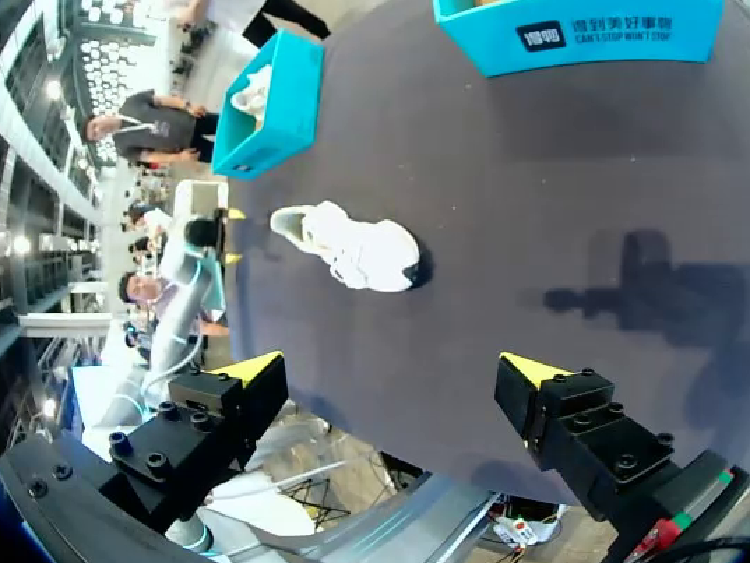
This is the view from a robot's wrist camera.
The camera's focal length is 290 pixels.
Left/right direction to push the shoe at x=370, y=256 to the box at x=247, y=152: left.
Pushing the shoe to the box at x=247, y=152 moves it, in depth from the camera, farther
Considering only the image's vertical axis, the way the box at x=247, y=152 lies from the shoe is up.
